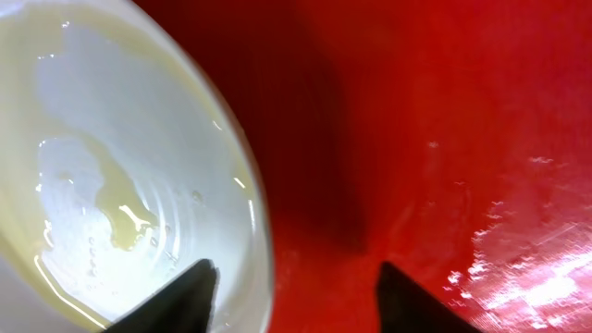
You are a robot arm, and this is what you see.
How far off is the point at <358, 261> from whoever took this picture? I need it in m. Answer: Its depth is about 0.110 m.
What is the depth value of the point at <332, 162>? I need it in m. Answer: 0.102 m, roughly.
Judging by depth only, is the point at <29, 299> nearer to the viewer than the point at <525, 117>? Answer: Nope
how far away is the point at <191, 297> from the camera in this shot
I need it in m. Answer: Looks like 0.076 m.
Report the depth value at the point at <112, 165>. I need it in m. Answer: Roughly 0.123 m.
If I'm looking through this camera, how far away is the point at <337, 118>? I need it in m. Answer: Somewhere near 0.097 m.
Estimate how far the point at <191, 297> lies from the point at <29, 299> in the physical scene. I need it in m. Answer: Roughly 0.153 m.
